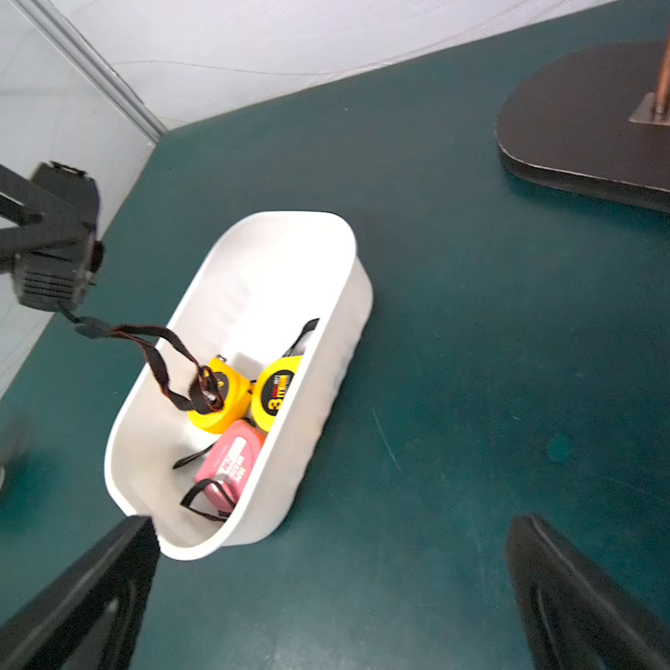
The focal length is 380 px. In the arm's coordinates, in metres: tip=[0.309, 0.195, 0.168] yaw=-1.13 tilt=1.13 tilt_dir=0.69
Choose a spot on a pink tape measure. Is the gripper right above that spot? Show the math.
Pink tape measure: at (231, 464)
Going straight down, the gripper lands at: (455, 578)
Gap right in the image ≈ -0.150 m
Gap up in the image ≈ 0.071 m
Image right, in the arm's axes = (cos(yaw), sin(yaw)) = (cos(-1.13), sin(-1.13)) = (0.427, -0.904)
Image up, in the arm's axes = (-sin(yaw), cos(yaw)) = (0.904, 0.427)
Move = gap right × image right + gap up × image up = -0.150 × (0.427, -0.904) + 0.071 × (0.904, 0.427) = (0.000, 0.166) m
Target = tip + move = (0.309, 0.195) + (0.000, 0.166) = (0.309, 0.361) m
Distance to move = √(0.000² + 0.166²) = 0.166 m
Lined up (within 0.02 m)? 0.166 ≥ 0.02, so no
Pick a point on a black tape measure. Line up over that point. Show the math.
Black tape measure: at (51, 281)
Going straight down, the gripper lands at: (455, 578)
Gap right in the image ≈ -0.121 m
Gap up in the image ≈ 0.099 m
Image right, in the arm's axes = (cos(yaw), sin(yaw)) = (cos(-1.13), sin(-1.13)) = (0.427, -0.904)
Image up, in the arm's axes = (-sin(yaw), cos(yaw)) = (0.904, 0.427)
Move = gap right × image right + gap up × image up = -0.121 × (0.427, -0.904) + 0.099 × (0.904, 0.427) = (0.038, 0.152) m
Target = tip + move = (0.309, 0.195) + (0.038, 0.152) = (0.347, 0.347) m
Distance to move = √(0.038² + 0.152²) = 0.157 m
Already lined up (within 0.02 m)? 0.157 ≥ 0.02, so no
